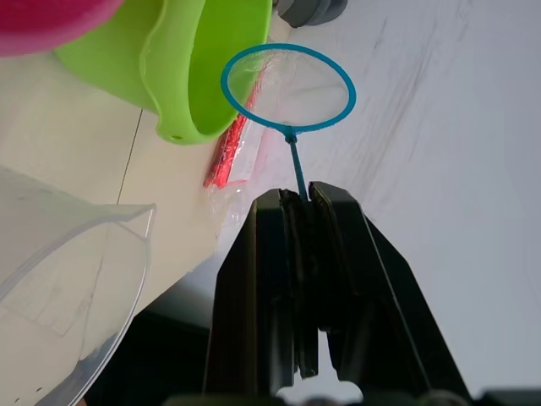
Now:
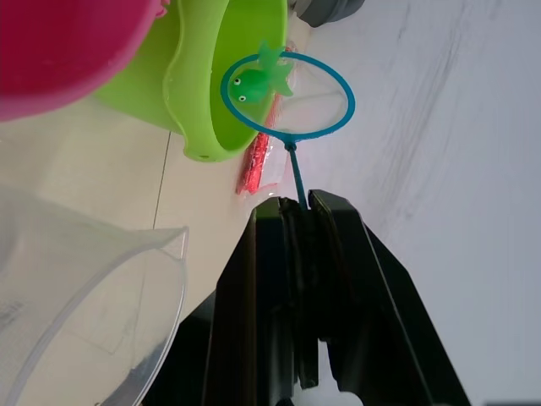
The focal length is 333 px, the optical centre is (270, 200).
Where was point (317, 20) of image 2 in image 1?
[298, 21]
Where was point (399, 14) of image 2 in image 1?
[376, 26]
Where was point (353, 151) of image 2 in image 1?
[323, 154]
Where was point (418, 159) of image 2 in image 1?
[384, 167]
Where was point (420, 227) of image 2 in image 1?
hidden
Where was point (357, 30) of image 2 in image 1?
[335, 36]
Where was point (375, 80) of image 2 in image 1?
hidden
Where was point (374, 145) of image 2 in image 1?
[343, 150]
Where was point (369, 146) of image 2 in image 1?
[339, 151]
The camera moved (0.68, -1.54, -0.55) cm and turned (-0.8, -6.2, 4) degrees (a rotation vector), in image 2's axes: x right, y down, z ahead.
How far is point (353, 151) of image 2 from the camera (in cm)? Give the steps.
Same point in image 1: (323, 154)
Lens distortion: small
Without the rotation = (323, 154) rotated by (0.8, 6.2, -4) degrees = (357, 143)
Shift in y = 143 − 151 = -8 px, too small to triangulate
Estimated depth ≈ 67.7 cm
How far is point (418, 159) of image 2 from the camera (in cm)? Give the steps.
Same point in image 1: (384, 167)
Lens distortion: small
Without the rotation = (384, 167) rotated by (0.8, 6.2, -4) degrees = (423, 151)
Shift in y = 151 − 159 = -8 px, too small to triangulate
Estimated depth ≈ 65.2 cm
